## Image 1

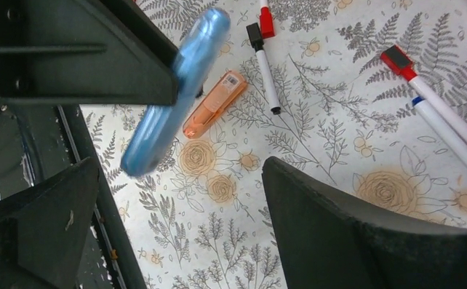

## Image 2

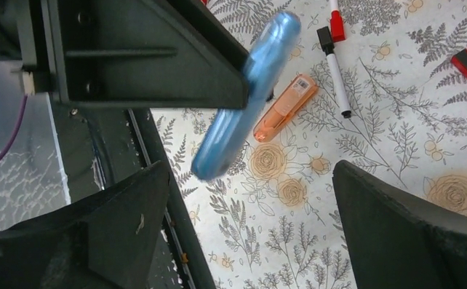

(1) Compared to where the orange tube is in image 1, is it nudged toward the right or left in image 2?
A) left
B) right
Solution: B
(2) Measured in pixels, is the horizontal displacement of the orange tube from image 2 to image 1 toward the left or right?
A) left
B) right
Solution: A
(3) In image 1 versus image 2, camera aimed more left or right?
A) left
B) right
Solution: B
